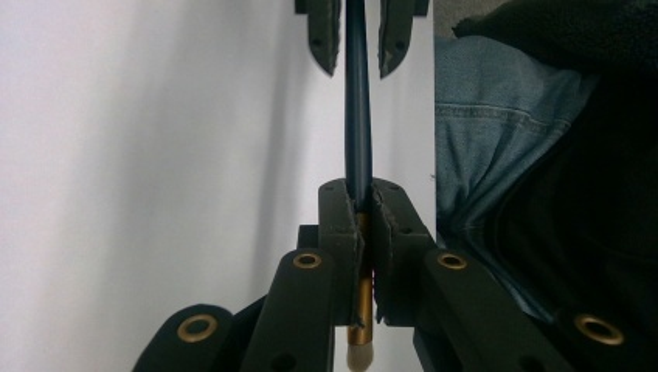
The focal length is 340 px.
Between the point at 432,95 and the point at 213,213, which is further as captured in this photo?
the point at 432,95

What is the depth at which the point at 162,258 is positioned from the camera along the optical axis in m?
0.169

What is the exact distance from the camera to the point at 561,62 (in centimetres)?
30.3

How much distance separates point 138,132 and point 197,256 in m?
0.074

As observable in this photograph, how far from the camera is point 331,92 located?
19.7cm

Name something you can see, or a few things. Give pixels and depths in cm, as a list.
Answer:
- thin dark-blue brush [357, 101]: 9.9 cm

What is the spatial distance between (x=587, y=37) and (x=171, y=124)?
326 millimetres

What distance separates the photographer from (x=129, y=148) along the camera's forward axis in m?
0.177

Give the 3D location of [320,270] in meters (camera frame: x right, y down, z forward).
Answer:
(-0.002, 0.017, 0.067)

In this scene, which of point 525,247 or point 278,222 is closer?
point 278,222

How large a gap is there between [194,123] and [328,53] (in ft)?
0.350

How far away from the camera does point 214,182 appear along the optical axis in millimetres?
179

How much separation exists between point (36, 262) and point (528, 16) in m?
0.413

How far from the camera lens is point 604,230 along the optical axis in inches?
9.19

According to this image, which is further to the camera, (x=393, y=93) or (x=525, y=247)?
(x=525, y=247)

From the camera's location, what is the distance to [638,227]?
0.726ft

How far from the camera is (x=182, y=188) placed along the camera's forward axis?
0.177m

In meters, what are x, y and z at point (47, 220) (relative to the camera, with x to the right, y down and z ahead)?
(-0.140, 0.017, 0.166)
